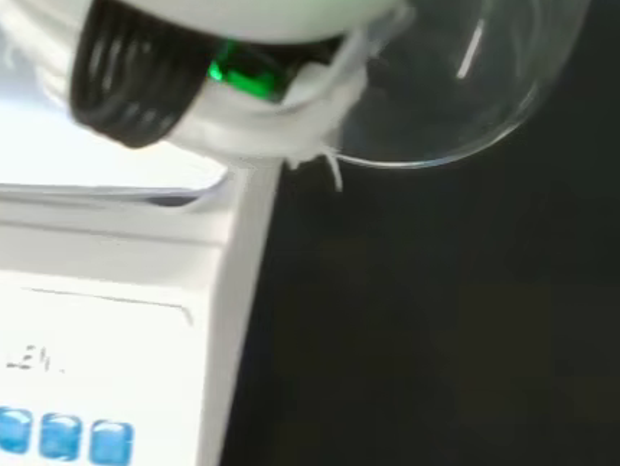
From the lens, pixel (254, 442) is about 29.4 centimeters away.
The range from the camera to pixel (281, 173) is 36.0 centimeters.
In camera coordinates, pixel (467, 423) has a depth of 29.7 centimeters.
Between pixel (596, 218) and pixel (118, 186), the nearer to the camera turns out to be pixel (118, 186).
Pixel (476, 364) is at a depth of 30.9 centimeters.
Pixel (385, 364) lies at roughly 31.0 centimeters from the camera.
